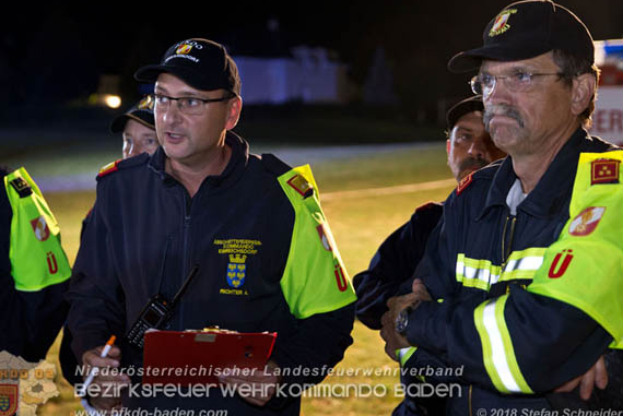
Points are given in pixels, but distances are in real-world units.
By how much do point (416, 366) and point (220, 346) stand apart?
2.57 ft

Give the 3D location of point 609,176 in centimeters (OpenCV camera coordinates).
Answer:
(100, -11, 274)

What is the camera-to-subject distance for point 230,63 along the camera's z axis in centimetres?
365

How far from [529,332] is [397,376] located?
16.0ft

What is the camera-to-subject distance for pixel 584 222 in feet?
8.80

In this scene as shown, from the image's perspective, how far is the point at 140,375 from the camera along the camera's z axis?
340 cm

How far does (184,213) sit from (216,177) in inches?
8.1

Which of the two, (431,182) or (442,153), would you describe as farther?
(442,153)

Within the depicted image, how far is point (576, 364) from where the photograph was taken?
2649 millimetres

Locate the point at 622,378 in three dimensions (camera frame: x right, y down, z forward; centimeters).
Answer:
(105, 58, 275)

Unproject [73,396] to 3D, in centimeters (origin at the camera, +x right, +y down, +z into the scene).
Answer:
(-195, 155, 663)

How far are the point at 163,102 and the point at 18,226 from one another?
0.91 metres

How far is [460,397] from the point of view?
304cm

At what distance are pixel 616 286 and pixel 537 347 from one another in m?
0.32

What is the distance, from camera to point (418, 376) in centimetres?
319

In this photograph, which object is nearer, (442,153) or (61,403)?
(61,403)

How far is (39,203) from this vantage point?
3861 millimetres

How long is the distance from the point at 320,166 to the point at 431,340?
24.3 metres

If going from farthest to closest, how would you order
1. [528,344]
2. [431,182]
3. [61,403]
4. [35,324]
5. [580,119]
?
[431,182] > [61,403] > [35,324] > [580,119] > [528,344]

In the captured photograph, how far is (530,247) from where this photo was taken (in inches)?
113

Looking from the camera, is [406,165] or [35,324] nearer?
[35,324]

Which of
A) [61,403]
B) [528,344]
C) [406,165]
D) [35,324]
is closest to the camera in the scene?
[528,344]

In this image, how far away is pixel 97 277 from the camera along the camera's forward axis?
348cm
